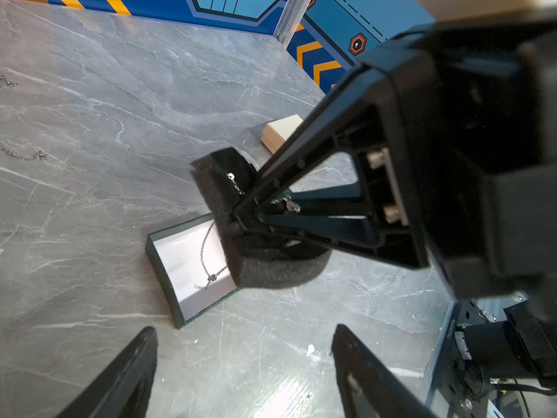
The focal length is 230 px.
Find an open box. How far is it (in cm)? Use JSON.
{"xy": [174, 255], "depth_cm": 24.8}
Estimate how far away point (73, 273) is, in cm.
20.4
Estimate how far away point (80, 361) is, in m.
0.18
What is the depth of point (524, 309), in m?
0.31
